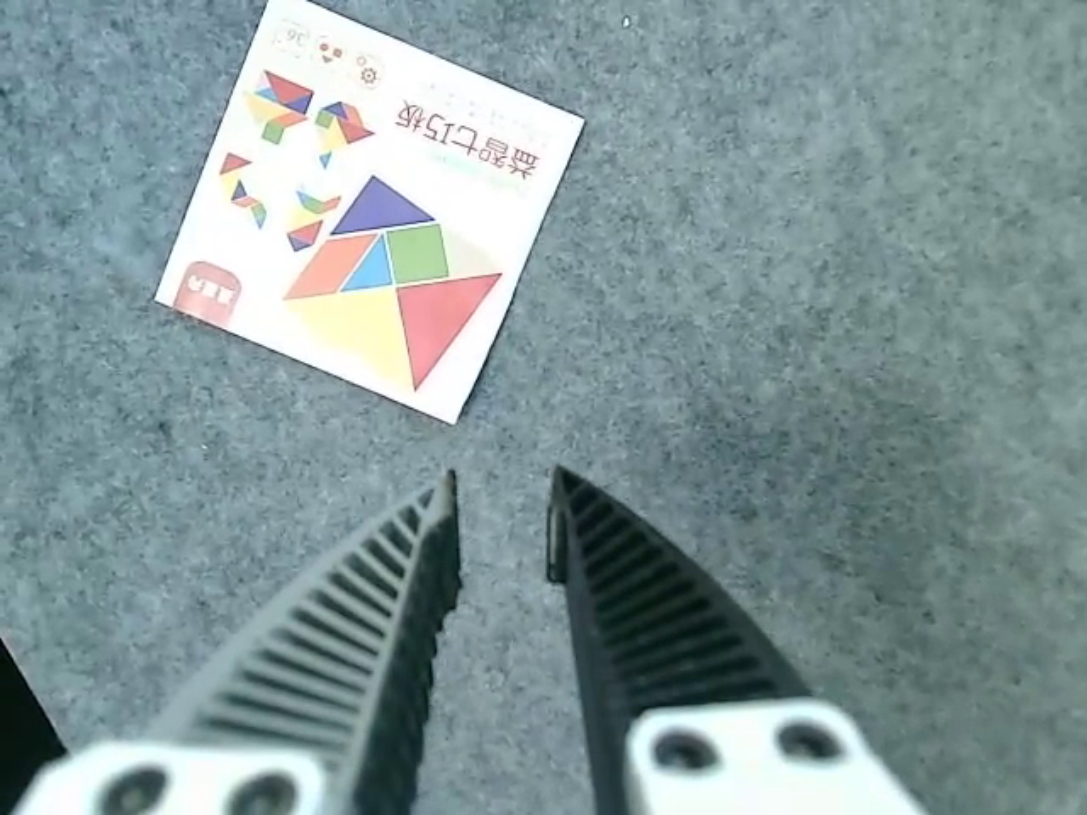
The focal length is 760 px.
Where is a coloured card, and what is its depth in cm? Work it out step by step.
Pixel: (376, 187)
Endpoints: (303, 360), (430, 54)
Size in the image = √((430 - 303)² + (360 - 54)²) = 331 px
True size ≈ 9.6 cm
Depth = focal length × true size / size in the image = 760 × 9.6 / 331 = 22.0 cm
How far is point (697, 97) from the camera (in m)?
0.219
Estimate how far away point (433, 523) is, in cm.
11.4
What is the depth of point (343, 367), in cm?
22.7
